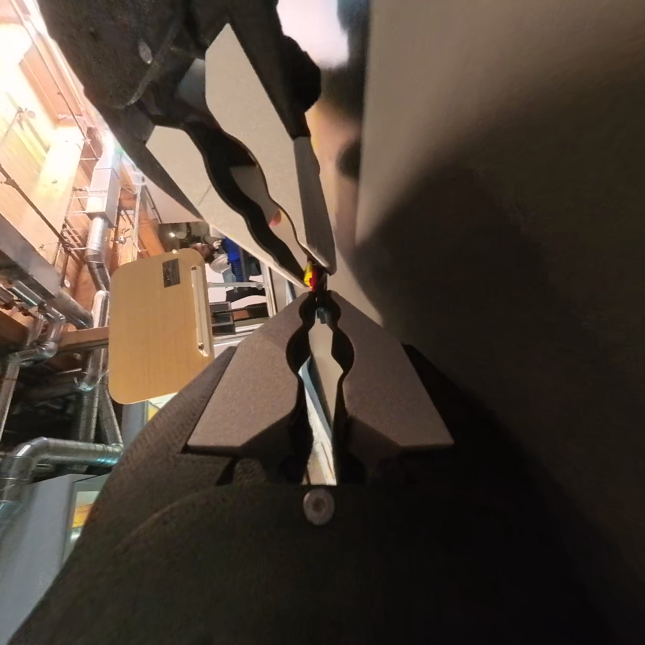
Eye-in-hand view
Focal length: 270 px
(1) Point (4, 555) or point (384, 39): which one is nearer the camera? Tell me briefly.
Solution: In the depth comparison of point (4, 555) and point (384, 39), the closer one is point (384, 39).
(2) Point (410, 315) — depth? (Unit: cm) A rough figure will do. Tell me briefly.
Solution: Point (410, 315) is at a depth of 11cm.
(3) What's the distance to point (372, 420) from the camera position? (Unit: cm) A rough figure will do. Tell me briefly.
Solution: Relative to the camera, point (372, 420) sits at a depth of 7cm.
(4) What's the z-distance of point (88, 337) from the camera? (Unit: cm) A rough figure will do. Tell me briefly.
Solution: Point (88, 337) sits 287cm from the camera.
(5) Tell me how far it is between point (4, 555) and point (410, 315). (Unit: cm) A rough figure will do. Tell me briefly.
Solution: Going straight from point (4, 555) to point (410, 315) covers 347cm.
